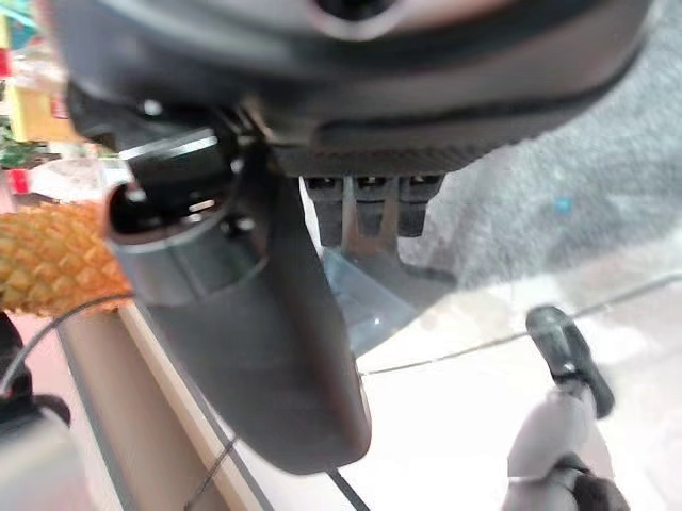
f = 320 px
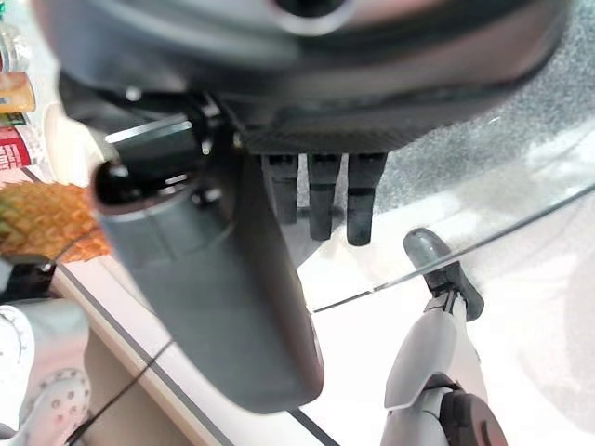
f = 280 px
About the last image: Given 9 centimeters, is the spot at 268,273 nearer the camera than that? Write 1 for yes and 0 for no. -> 1
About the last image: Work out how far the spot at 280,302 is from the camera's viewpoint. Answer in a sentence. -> The scene depth at the spot at 280,302 is 6.4 centimeters.
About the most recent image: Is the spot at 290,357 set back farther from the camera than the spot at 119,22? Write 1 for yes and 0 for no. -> 1
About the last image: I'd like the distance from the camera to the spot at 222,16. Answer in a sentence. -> The spot at 222,16 sits 3.8 centimeters from the camera.
